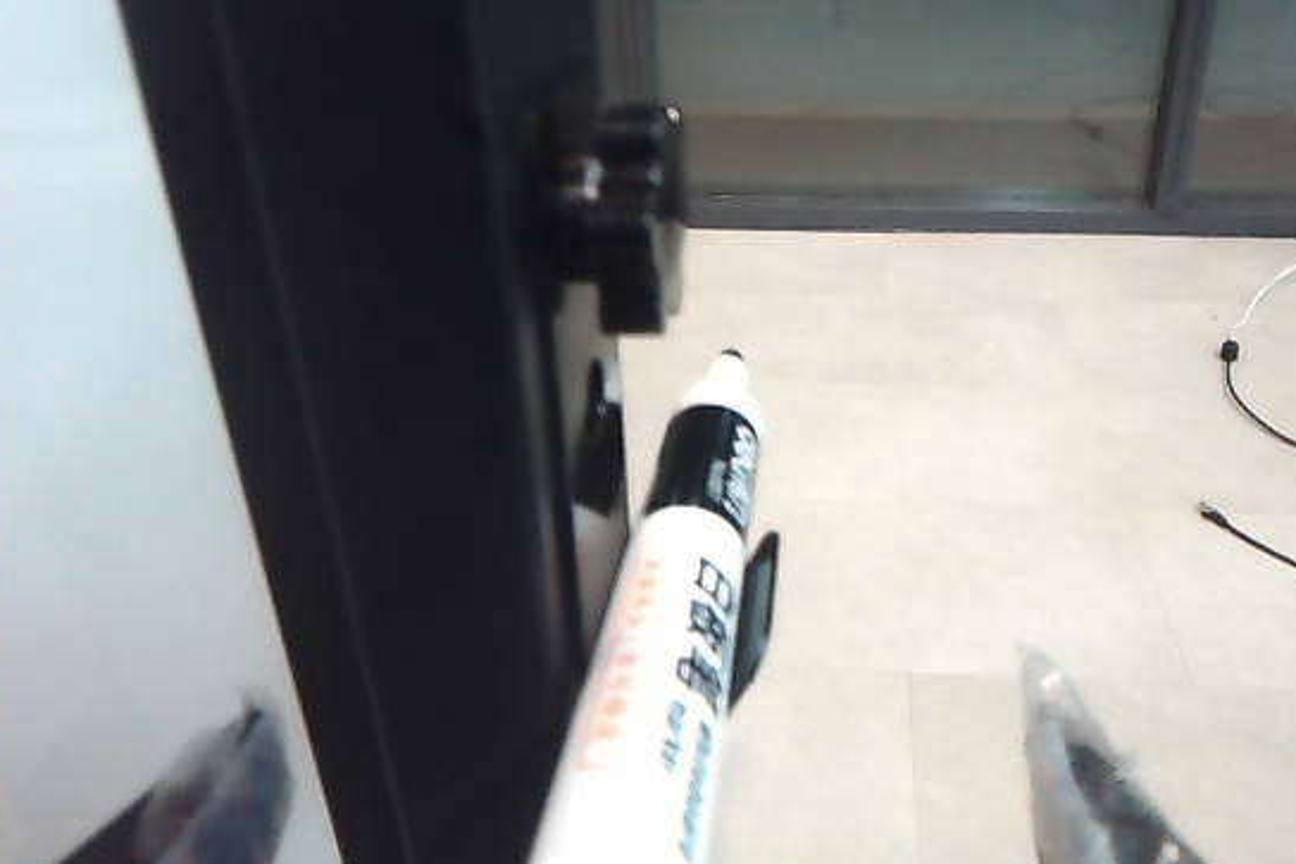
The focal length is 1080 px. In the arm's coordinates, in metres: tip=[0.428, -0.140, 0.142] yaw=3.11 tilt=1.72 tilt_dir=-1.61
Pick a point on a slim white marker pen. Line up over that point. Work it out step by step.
Slim white marker pen: pixel (632, 791)
Spot straight below the gripper: (656, 777)
Offset right in the image ≈ -0.002 m
Offset up in the image ≈ -0.001 m
Image right, in the arm's axes = (cos(yaw), sin(yaw)) = (cos(3.11), sin(3.11)) = (-1.000, 0.032)
Image up, in the arm's axes = (-sin(yaw), cos(yaw)) = (-0.032, -1.000)
Move = offset right · image right + offset up · image up = -0.002 · (-1.000, 0.032) + (-0.001) · (-0.032, -1.000) = (0.002, 0.001) m
Target = tip + move = (0.428, -0.140) + (0.002, 0.001) = (0.430, -0.139) m
Length of the move = √(0.002² + 0.001²) = 0.002 m
Lined up before the move (within 0.02 m)? 0.002 < 0.02, so yes
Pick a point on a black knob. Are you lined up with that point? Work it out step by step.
Black knob: pixel (627, 191)
Spot straight below the gripper: (656, 777)
Offset right in the image ≈ -0.003 m
Offset up in the image ≈ 0.020 m
Image right, in the arm's axes = (cos(yaw), sin(yaw)) = (cos(3.11), sin(3.11)) = (-1.000, 0.032)
Image up, in the arm's axes = (-sin(yaw), cos(yaw)) = (-0.032, -1.000)
Move = offset right · image right + offset up · image up = -0.003 · (-1.000, 0.032) + 0.020 · (-0.032, -1.000) = (0.002, -0.020) m
Target = tip + move = (0.428, -0.140) + (0.002, -0.020) = (0.430, -0.160) m
Length of the move = √(0.002² + (-0.020)²) = 0.02010 m
Lined up (within 0.02 m)? 0.02010 ≥ 0.02, so no
